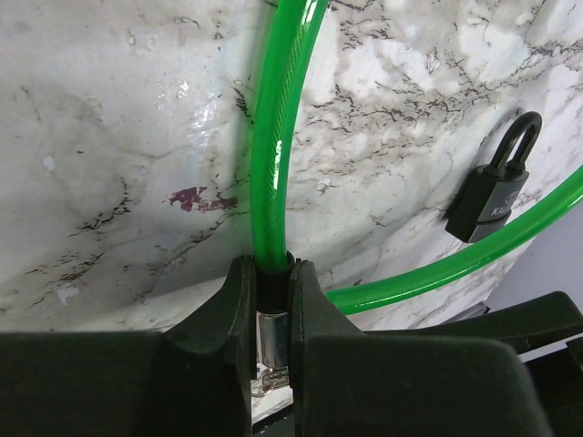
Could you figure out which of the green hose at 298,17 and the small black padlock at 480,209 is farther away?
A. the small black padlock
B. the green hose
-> A
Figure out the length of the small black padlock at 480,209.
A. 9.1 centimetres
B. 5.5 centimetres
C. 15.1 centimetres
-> A
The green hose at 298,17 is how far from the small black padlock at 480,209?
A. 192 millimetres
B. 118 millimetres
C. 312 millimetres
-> A
